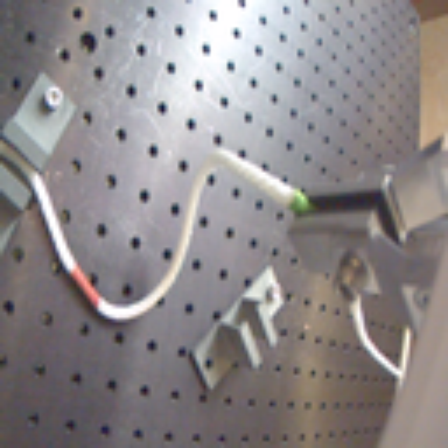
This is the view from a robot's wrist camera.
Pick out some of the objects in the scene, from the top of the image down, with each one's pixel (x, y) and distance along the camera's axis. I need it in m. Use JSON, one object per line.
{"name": "gray metal bracket", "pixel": [43, 113], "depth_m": 0.190}
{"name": "gray metal bracket", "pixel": [232, 337], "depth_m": 0.269}

